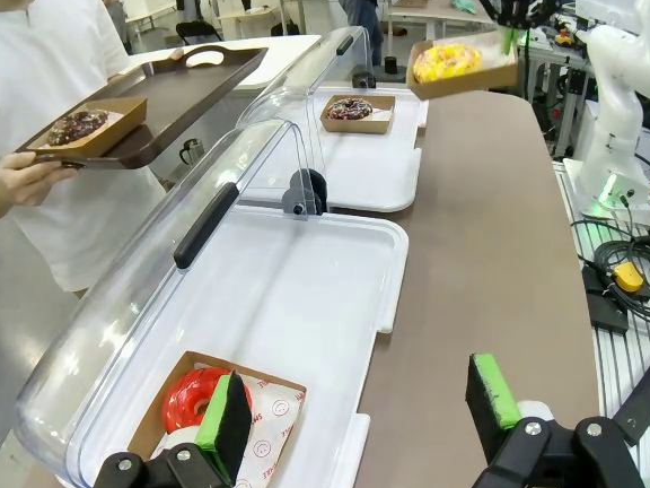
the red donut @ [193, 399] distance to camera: 365 millimetres
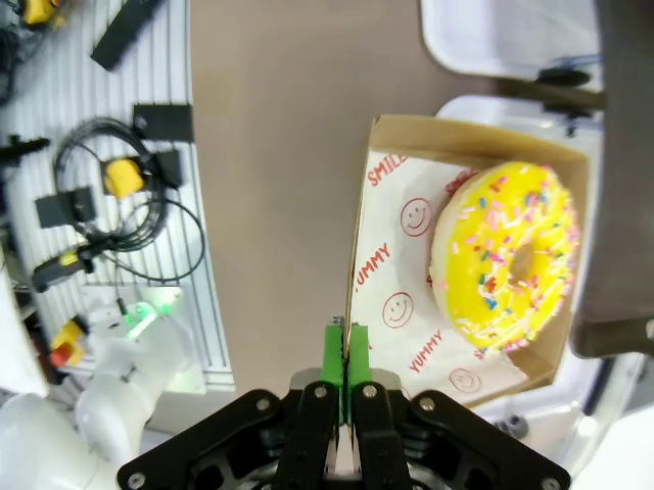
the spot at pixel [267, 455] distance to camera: 95 millimetres
